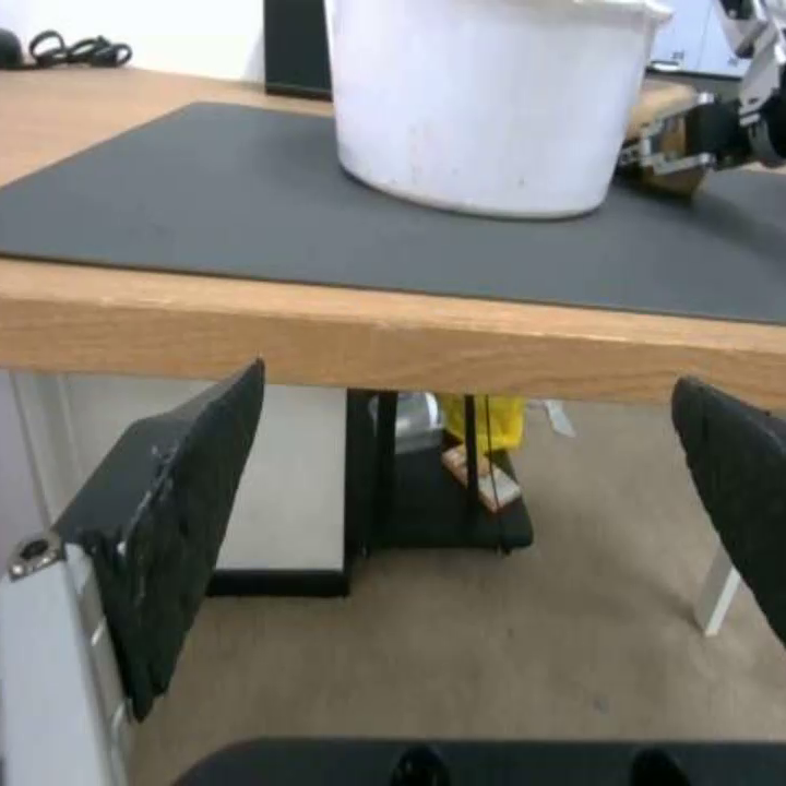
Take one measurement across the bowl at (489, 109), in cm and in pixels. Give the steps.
Actual size ≈ 18.9 cm
Endpoints: (334, 109), (632, 109)
Size in the image = 632 − 334 = 298 px
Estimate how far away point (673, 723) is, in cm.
100.5
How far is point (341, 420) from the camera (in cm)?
101.2
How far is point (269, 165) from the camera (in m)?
0.37
